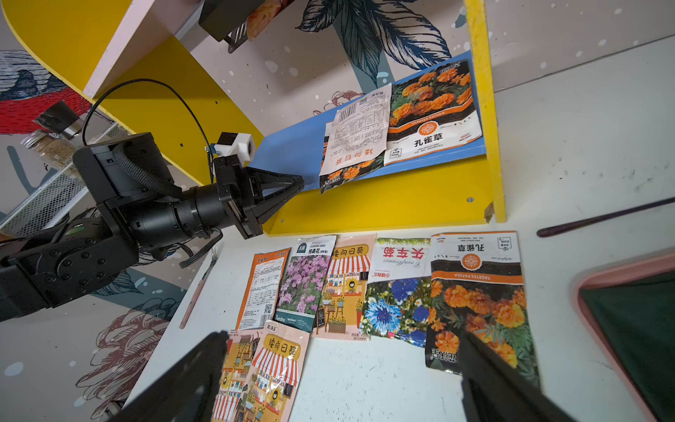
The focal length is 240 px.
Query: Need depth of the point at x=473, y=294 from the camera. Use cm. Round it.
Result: 31 cm
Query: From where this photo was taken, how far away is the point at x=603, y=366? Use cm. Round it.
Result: 22 cm
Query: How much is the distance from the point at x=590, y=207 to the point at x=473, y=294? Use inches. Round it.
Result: 7 in
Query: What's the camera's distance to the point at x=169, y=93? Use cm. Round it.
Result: 45 cm
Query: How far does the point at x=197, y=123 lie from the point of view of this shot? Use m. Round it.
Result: 0.48 m
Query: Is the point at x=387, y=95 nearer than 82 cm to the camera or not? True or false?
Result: true
